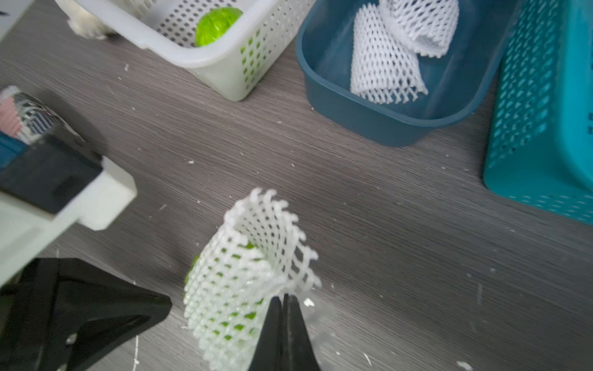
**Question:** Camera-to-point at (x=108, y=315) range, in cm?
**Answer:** 13.6 cm

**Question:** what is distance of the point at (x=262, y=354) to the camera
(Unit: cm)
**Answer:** 6.2 cm

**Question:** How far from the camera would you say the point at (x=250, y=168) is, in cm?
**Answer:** 23.5 cm

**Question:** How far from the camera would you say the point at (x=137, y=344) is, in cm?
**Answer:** 20.3 cm

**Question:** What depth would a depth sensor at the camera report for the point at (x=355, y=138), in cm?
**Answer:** 23.0 cm

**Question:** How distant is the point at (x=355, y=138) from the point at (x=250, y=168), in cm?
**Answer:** 12.1 cm

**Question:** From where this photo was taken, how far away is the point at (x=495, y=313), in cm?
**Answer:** 17.8 cm

